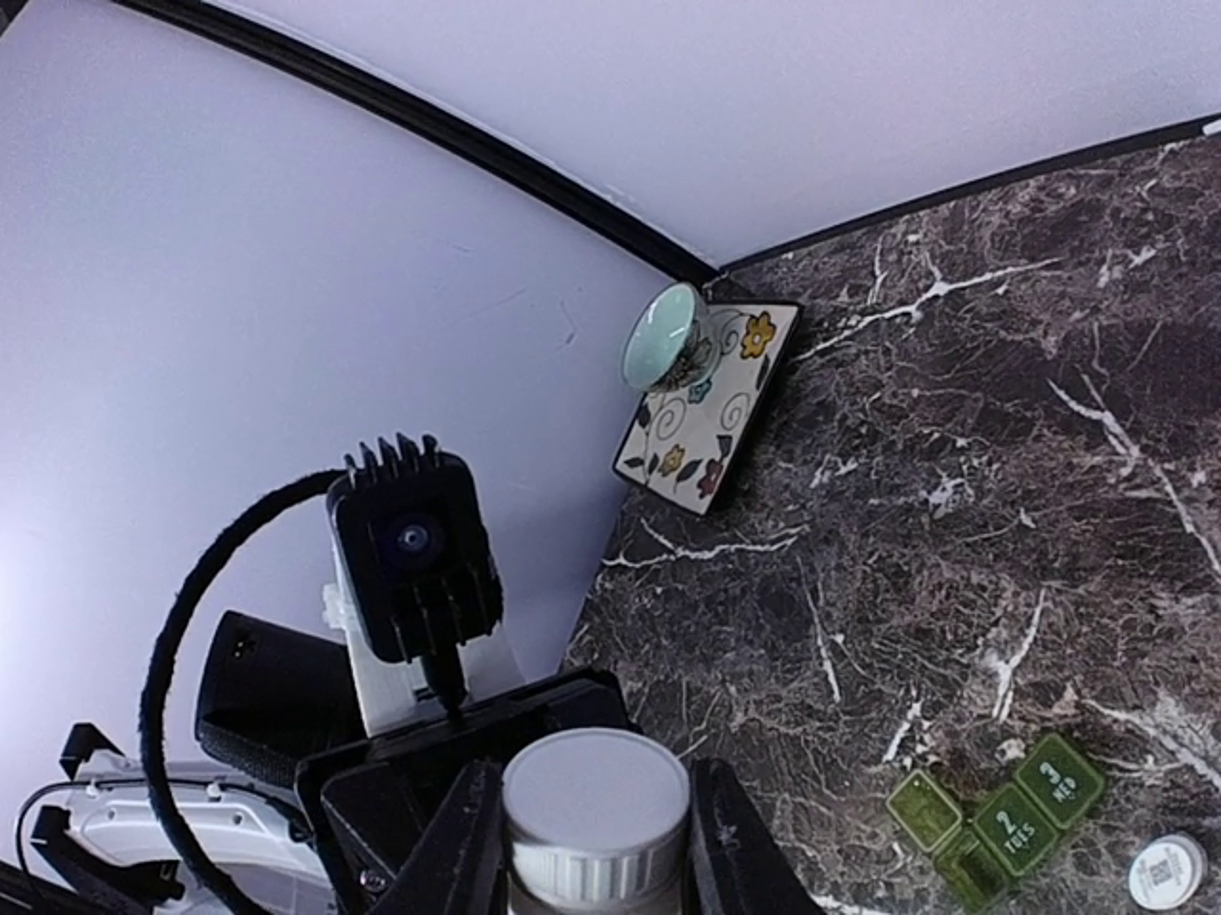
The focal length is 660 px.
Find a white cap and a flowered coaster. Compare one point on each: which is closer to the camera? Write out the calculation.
White cap: pixel (596, 795), depth ≈ 8.7 cm
Flowered coaster: pixel (683, 437), depth ≈ 63.6 cm
Compare the depths: 8.7 < 63.6
Answer: white cap
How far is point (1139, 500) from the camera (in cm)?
24.4
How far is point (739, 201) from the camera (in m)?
0.633
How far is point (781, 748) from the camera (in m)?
0.387
